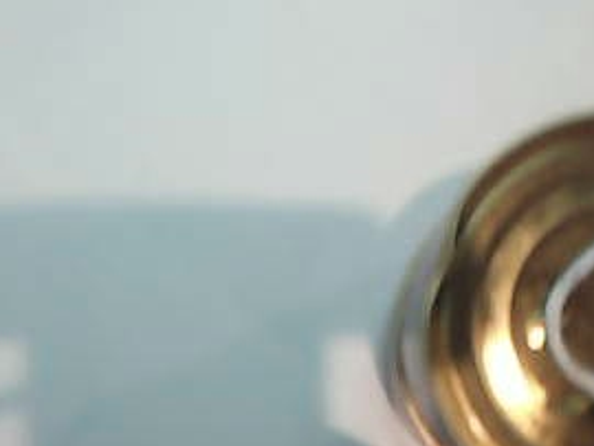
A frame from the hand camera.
- pixel x=584, y=416 camera depth (millimeters): 120
- pixel x=295, y=227 observed depth (millimeters): 196
- 3D distance between pixel x=546, y=409 and pixel x=51, y=436 (millimeters): 105
